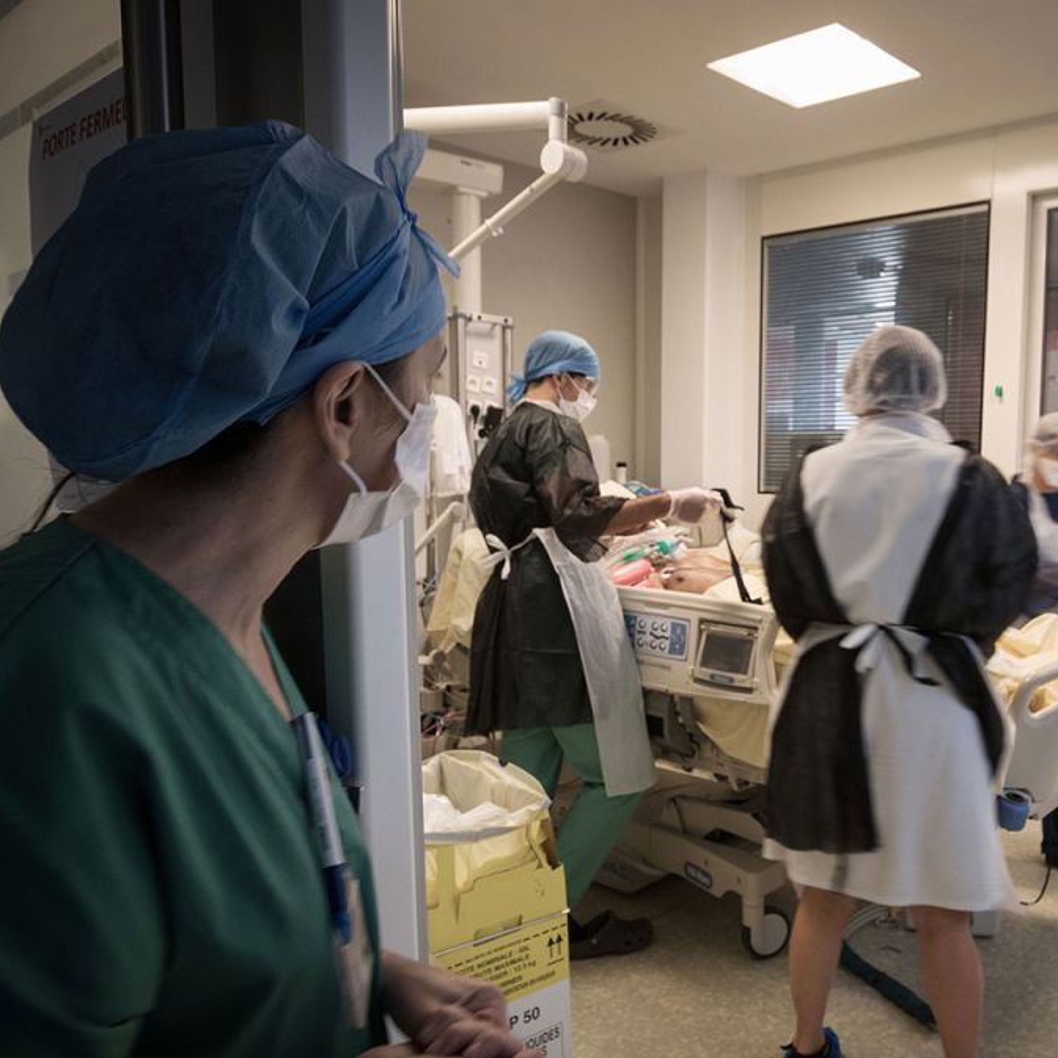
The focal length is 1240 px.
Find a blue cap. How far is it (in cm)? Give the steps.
Location: (214, 293)
Endpoints: (5, 390), (423, 153)
Span in the image = √((423 − 5)² + (390 − 153)²) = 481 px
True span ≈ 30.1 cm
Depth = focal length × true span / span in the image = 1240 × 30.1 / 481 = 77.6 cm
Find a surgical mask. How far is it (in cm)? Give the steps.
Location: (401, 492)
Endpoints: (351, 543), (431, 403)
Span in the image = √((431 − 351)² + (543 − 403)²) = 161 px
True span ≈ 12.2 cm
Depth = focal length × true span / span in the image = 1240 × 12.2 / 161 = 94.0 cm
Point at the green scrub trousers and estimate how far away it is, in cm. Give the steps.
Location: (590, 802)
Endpoints: (546, 727), (598, 873)
Span in the image = √((598 − 546)² + (873 − 727)²) = 155 px
True span ≈ 31.3 cm
Depth = focal length × true span / span in the image = 1240 × 31.3 / 155 = 250.4 cm
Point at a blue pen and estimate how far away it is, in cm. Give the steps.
Location: (324, 824)
Endpoints: (307, 714), (346, 944)
Span in the image = √((346 − 307)² + (944 − 714)²) = 233 px
True span ≈ 15.5 cm
Depth = focal length × true span / span in the image = 1240 × 15.5 / 233 = 82.5 cm
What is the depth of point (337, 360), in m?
0.84
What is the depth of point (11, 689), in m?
0.67
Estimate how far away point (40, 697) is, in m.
0.68
